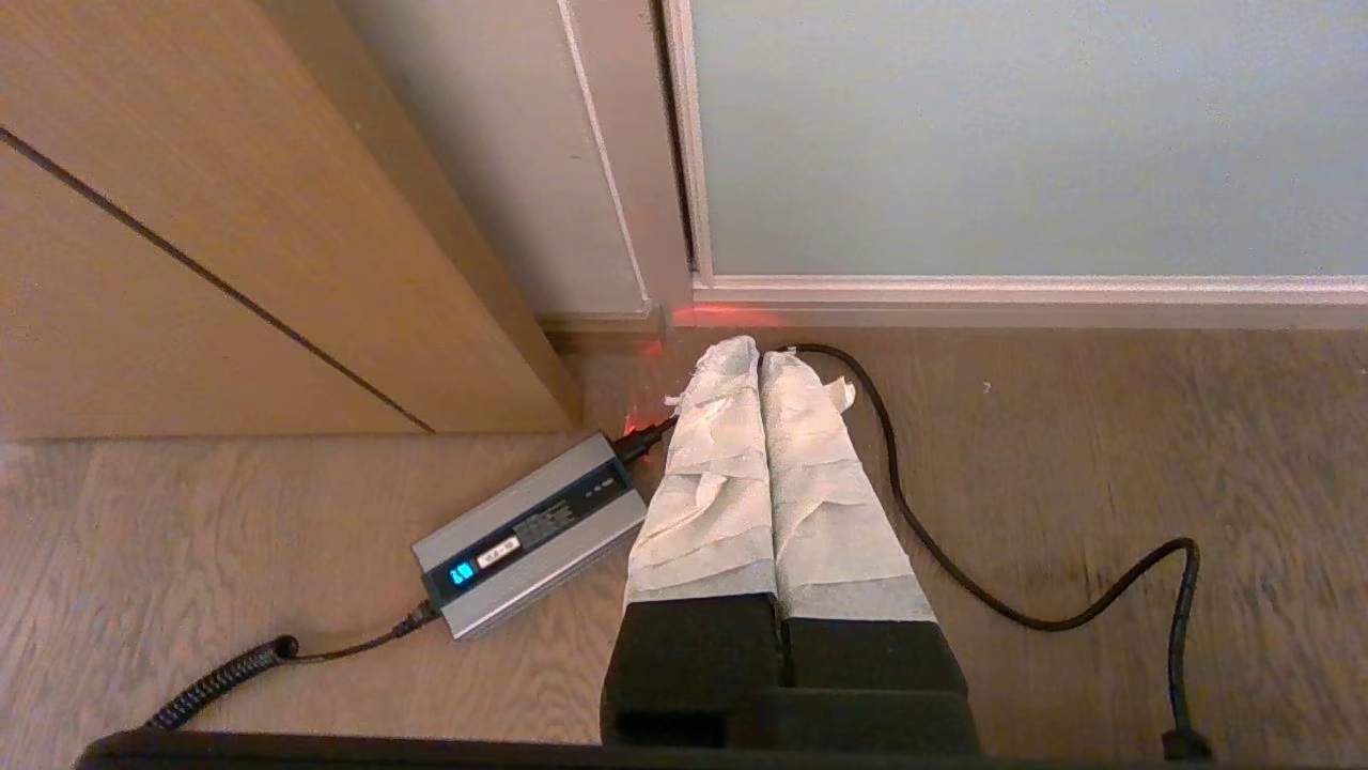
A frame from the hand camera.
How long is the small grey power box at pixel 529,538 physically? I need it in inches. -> 8.7 inches or so.
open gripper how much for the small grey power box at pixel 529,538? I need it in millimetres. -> Maybe 106 millimetres.
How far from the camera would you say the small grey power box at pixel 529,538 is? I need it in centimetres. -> The camera is 67.1 centimetres from the small grey power box at pixel 529,538.
